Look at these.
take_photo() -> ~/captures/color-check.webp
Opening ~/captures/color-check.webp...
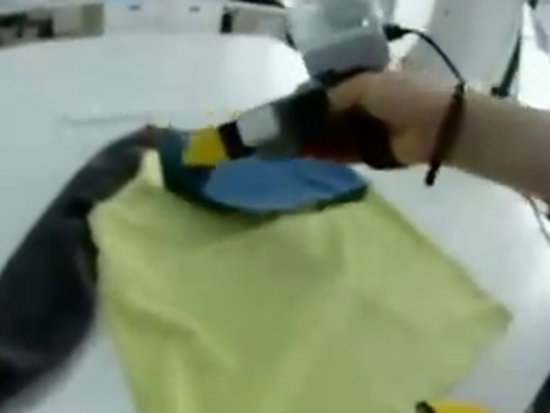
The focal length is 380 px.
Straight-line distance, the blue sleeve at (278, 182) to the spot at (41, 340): 0.295 m.
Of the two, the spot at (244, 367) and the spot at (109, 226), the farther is the spot at (109, 226).
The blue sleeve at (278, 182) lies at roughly 0.426 m from the camera.
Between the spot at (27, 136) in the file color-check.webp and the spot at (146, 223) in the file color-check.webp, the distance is 0.254 m.
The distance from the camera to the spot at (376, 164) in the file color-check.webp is 0.290 m.
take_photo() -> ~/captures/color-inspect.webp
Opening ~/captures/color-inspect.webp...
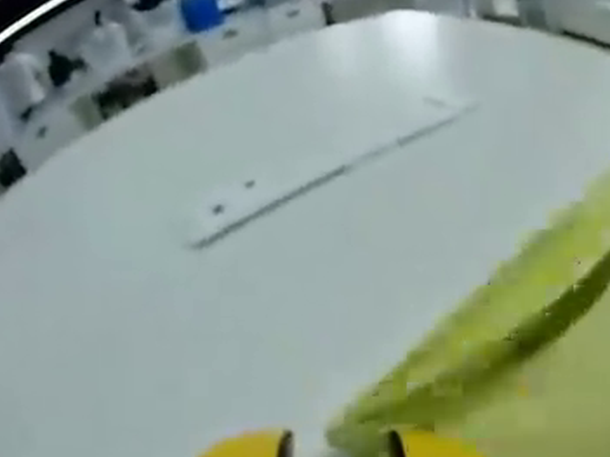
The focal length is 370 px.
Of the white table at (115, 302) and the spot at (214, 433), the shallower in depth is the spot at (214, 433).
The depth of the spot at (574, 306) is 0.138 m.
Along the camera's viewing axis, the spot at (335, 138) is 0.322 m out.
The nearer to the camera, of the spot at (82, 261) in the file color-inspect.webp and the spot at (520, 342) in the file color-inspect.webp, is the spot at (520, 342) in the file color-inspect.webp.
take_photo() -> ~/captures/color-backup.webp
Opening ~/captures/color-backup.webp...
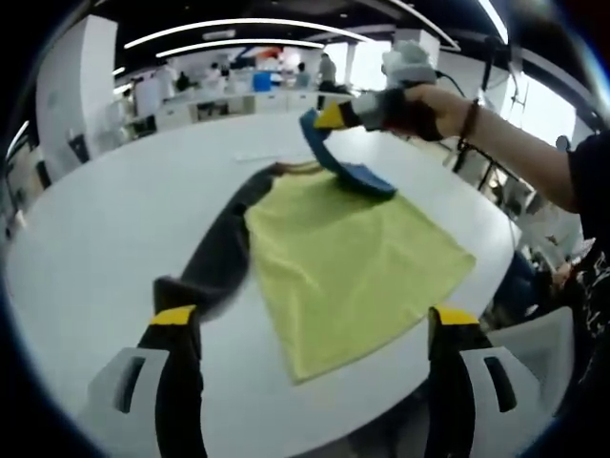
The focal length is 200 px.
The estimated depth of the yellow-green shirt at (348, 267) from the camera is 0.273 m.
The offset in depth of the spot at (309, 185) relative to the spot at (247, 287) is 0.176 m.
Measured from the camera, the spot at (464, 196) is 0.498 m away.
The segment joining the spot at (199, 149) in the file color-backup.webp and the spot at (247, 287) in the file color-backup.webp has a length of 0.535 m.
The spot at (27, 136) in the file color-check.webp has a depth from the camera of 0.411 m.
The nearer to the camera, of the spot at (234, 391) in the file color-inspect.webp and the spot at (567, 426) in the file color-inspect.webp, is the spot at (567, 426) in the file color-inspect.webp.
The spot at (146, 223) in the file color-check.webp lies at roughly 0.313 m from the camera.
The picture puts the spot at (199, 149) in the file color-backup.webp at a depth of 0.554 m.
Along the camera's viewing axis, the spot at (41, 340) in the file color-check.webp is 0.200 m out.
